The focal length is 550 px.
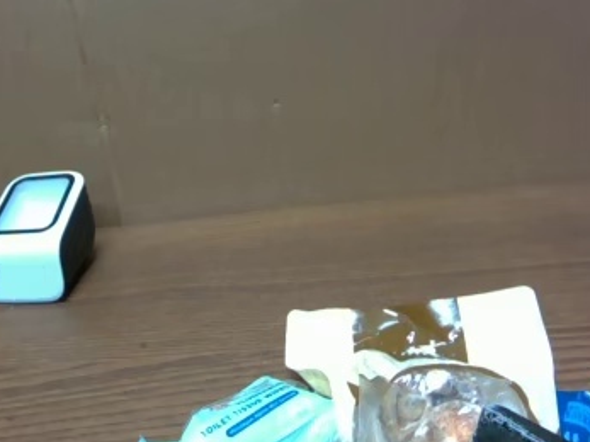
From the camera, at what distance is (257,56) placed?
0.575 m

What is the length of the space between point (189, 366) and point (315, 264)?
6.60 inches

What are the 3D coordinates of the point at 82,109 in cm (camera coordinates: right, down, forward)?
(-23.5, -12.4, 58.3)

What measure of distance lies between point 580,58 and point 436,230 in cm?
22.5

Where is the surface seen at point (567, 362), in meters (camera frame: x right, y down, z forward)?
(0.170, 0.091, 0.382)

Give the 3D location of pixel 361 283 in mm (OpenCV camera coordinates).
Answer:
(54, 53, 485)

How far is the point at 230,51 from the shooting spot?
571 millimetres

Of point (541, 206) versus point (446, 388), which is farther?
point (541, 206)

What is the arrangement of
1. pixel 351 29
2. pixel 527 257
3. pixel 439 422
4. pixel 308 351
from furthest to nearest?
1. pixel 351 29
2. pixel 527 257
3. pixel 308 351
4. pixel 439 422

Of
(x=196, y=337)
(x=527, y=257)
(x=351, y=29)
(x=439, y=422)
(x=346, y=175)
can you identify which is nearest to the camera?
(x=439, y=422)

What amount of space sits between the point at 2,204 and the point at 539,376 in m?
0.473

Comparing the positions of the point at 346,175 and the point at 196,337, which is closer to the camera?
the point at 196,337

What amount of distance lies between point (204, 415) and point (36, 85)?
1.466 ft

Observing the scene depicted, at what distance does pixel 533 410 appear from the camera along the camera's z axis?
0.293 metres

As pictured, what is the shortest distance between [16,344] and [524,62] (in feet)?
1.812

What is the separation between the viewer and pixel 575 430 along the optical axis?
283mm

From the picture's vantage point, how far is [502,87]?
1.982 feet

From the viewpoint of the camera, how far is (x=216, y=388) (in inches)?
14.64

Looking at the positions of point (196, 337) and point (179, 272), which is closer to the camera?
point (196, 337)

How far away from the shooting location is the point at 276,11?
558 mm

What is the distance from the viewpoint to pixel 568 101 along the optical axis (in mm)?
613

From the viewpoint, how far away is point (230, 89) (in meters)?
0.586

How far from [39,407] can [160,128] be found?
334mm
